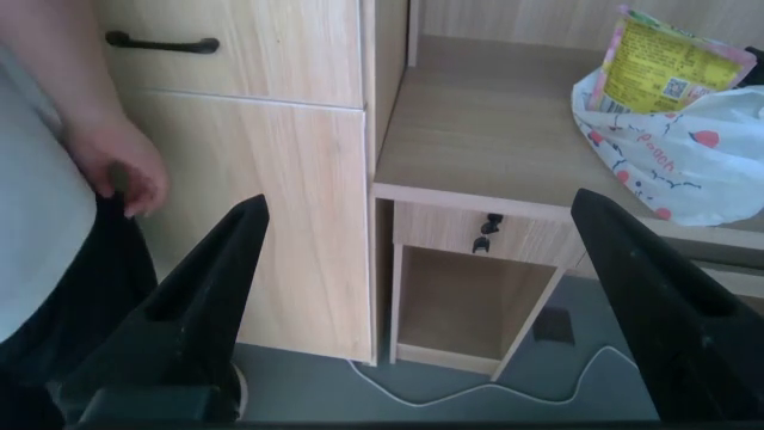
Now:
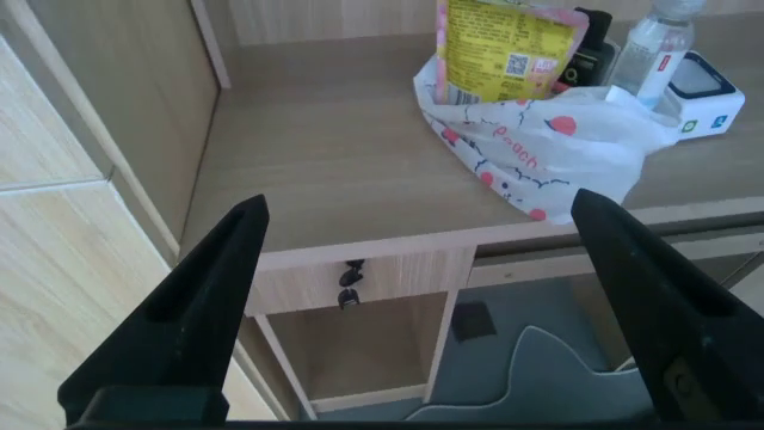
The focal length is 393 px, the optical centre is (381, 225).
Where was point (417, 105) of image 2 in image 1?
[570, 109]
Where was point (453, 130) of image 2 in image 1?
[598, 133]
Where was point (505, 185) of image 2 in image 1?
[638, 184]
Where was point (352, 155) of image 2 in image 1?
[508, 137]
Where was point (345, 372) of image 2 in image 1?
[431, 329]
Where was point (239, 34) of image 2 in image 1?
[426, 25]
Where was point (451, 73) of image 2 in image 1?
[610, 86]
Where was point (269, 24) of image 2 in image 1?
[452, 21]
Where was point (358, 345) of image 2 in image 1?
[447, 311]
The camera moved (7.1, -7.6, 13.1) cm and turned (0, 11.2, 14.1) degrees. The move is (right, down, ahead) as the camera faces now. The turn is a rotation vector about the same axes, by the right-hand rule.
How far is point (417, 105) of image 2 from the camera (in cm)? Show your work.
Match in image 1: (570, 109)
Lens distortion: small
With the camera's turn undone = (570, 109) rotated by (0, -11.2, -14.1) degrees = (452, 85)
Shift in x = 452 - 417 = 35 px
Pixels from centre = 452 - 381 = 71 px
Depth = (focal length * move right - pixels from centre * move ahead) / shift = (393 * 7.1 - 71 * 13.1) / 35 = (2790.3 - 930.1) / 35 = 1860.2 / 35 = 53.1 cm
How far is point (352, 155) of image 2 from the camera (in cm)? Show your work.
Match in image 1: (508, 137)
Lens distortion: small
With the camera's turn undone = (508, 137) rotated by (0, -11.2, -14.1) degrees = (404, 122)
Shift in x = 404 - 352 = 52 px
Pixels from centre = 404 - 381 = 23 px
Depth = (focal length * move right - pixels from centre * move ahead) / shift = (393 * 7.1 - 23 * 13.1) / 52 = (2790.3 - 301.3) / 52 = 2489 / 52 = 47.9 cm
